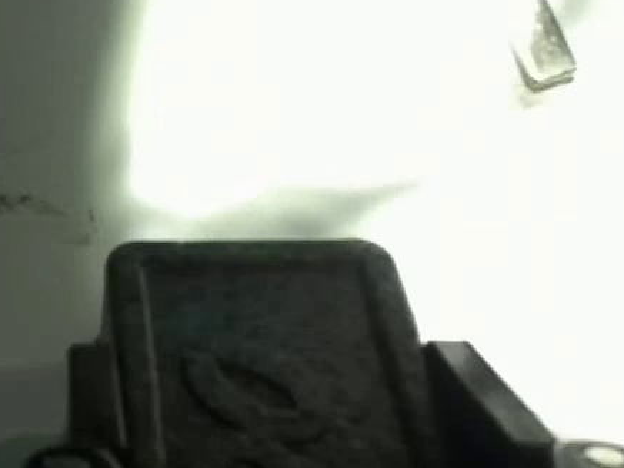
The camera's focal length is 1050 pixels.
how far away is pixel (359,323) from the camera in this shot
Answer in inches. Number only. 6.7
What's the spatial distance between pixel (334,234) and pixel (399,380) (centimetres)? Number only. 6.9
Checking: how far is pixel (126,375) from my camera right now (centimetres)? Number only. 14.6
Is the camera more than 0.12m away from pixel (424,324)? Yes
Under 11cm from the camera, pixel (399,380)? No
